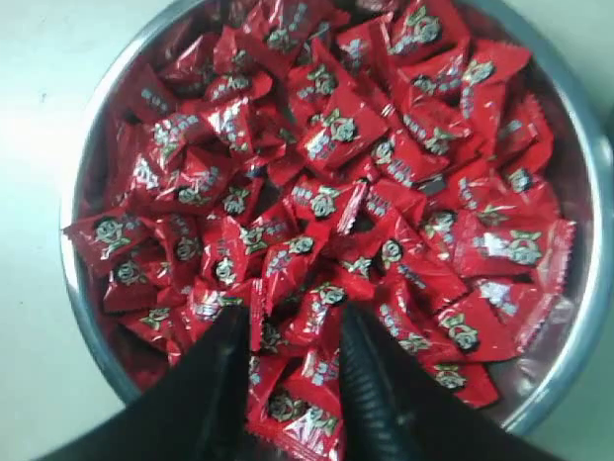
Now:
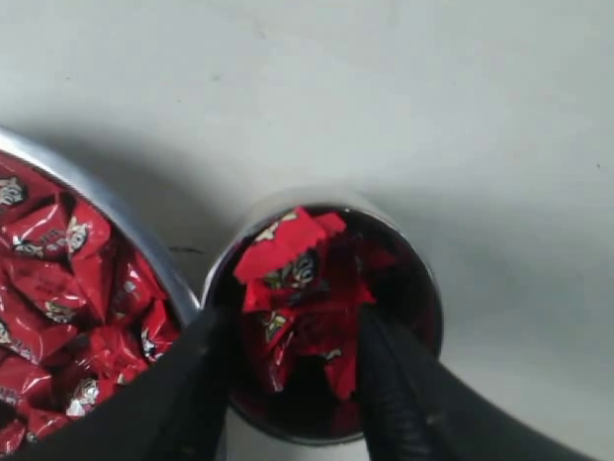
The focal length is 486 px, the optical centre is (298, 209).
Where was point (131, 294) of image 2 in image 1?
[512, 133]
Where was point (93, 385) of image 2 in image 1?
[448, 216]
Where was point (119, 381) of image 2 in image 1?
[486, 210]
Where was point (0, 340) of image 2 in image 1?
[379, 161]
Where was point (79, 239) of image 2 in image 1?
[486, 72]
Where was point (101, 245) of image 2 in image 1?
[510, 75]
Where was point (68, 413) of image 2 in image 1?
[424, 234]
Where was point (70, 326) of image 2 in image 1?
[443, 159]
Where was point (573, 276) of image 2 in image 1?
out of view
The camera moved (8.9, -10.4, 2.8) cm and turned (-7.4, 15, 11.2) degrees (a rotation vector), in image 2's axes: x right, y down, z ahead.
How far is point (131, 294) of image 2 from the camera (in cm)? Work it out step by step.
Same point in image 1: (512, 133)
Lens distortion: small
Corrected for the turn = (512, 133) rotated by (7.4, -15, -11.2) degrees = (354, 48)
Parallax in y = 48 - 294 = -246 px
Pixels from centre = 48 - 209 = -161 px
Depth = (focal length * move down - pixels from centre * move ahead) / parallax = (486 * (-10.4) - (-161) * 2.8) / (-246) = (-5054.4 - (-450.8)) / (-246) = -4603.6 / (-246) = 18.7 cm
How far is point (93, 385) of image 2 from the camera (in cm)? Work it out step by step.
Same point in image 1: (448, 216)
Lens distortion: small
Corrected for the turn = (448, 216) rotated by (7.4, -15, -11.2) degrees = (310, 138)
Parallax in y = 138 - 385 = -247 px
Pixels from centre = 138 - 209 = -71 px
Depth = (focal length * move down - pixels from centre * move ahead) / parallax = (486 * (-10.4) - (-71) * 2.8) / (-247) = (-5054.4 - (-198.8)) / (-247) = -4855.6 / (-247) = 19.7 cm
